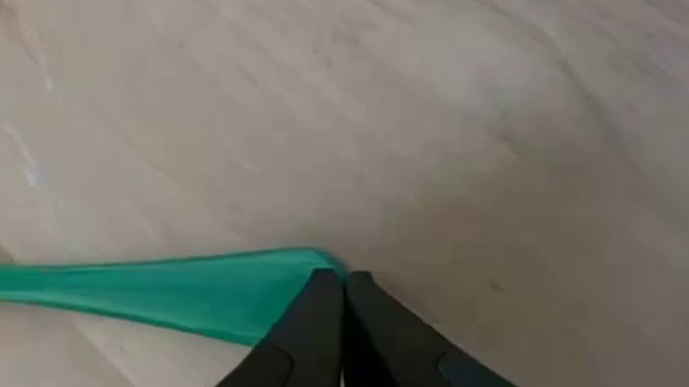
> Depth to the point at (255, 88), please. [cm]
10.9
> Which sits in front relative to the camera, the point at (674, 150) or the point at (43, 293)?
point at (674, 150)
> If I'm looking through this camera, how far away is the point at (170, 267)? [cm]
11.4
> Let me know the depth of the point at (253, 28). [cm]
10.9
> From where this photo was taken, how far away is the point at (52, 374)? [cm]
12.2
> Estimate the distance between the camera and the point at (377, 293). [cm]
9.4
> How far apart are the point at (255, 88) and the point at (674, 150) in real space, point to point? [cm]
7.3
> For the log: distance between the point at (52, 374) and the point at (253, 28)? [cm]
9.1
